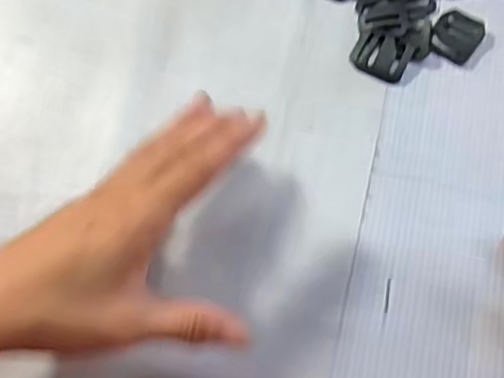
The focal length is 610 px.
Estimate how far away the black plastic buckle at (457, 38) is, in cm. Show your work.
Endpoints: (433, 25), (478, 48)
Actual span ≈ 3.2 cm
Span in pixels = √((478 − 433)² + (48 − 25)²) = 51 px
Depth = focal length × actual span / span in pixels = 610 × 3.2 / 51 = 38.3 cm
